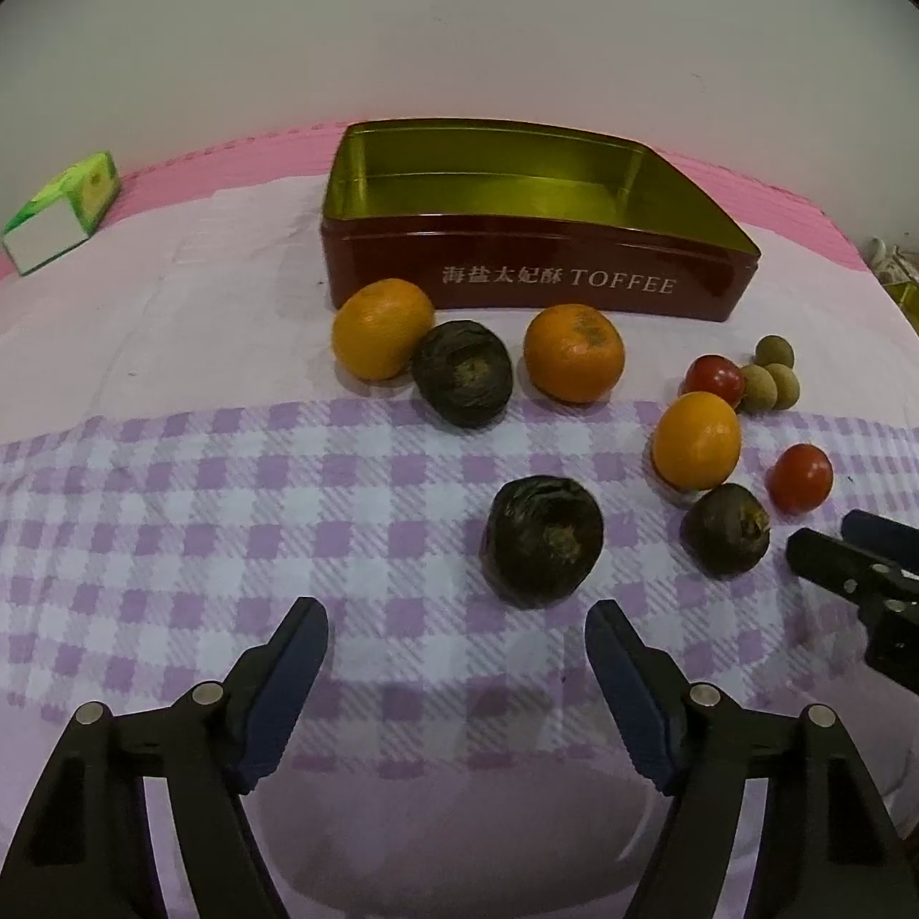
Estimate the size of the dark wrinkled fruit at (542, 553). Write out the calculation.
Real size ~ 3.9 cm
Edges: (542, 475), (542, 604)
Apparent size = 604 - 475 = 129 px
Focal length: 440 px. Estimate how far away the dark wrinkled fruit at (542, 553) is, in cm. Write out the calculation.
Depth = focal length * real size / apparent size = 440 * 3.9 / 129 = 13.3 cm
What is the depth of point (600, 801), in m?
0.107
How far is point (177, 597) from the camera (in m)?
0.129
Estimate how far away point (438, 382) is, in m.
0.151
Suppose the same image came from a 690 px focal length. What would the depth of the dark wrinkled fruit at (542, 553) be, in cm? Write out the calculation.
Depth = focal length * real size / apparent size = 690 * 3.9 / 129 = 20.9 cm
